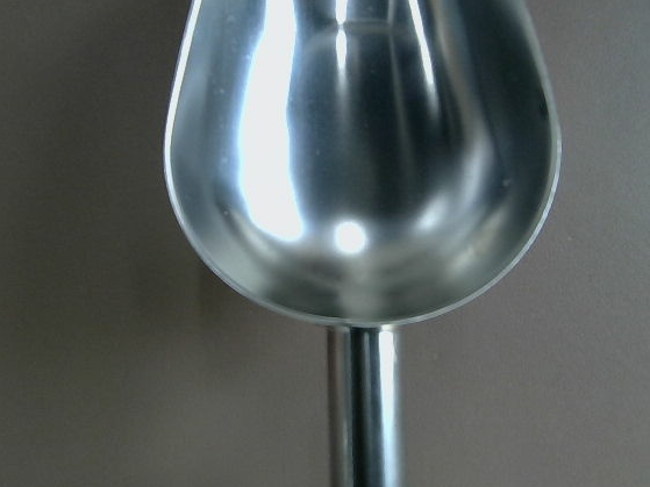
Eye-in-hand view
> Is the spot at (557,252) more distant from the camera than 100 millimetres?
yes
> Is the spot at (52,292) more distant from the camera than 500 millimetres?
no
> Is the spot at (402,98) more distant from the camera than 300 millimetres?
no
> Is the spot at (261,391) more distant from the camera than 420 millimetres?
no
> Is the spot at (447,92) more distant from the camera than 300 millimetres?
no
